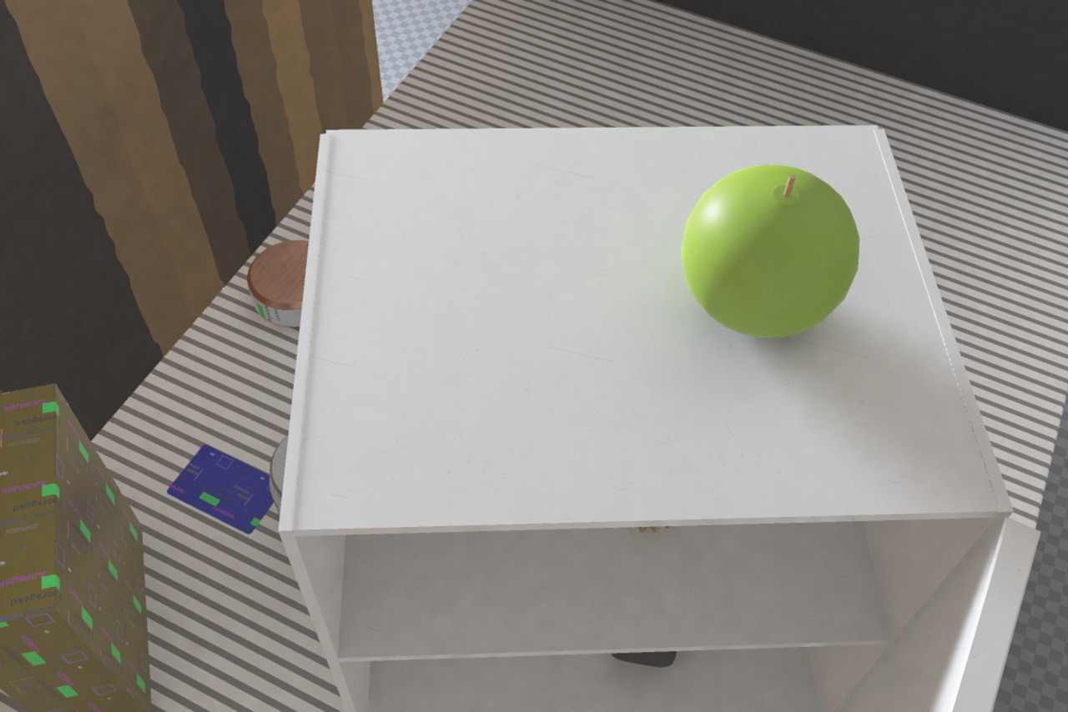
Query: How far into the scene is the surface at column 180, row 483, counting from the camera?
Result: 901 millimeters.
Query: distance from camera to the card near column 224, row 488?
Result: 899 millimeters.
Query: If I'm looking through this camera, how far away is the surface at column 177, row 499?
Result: 893 millimeters.
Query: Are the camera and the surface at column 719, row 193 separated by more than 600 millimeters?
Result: No.
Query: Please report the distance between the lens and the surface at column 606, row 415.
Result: 444 millimeters.
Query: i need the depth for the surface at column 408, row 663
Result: 668 millimeters.
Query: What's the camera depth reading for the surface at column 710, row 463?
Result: 432 millimeters.
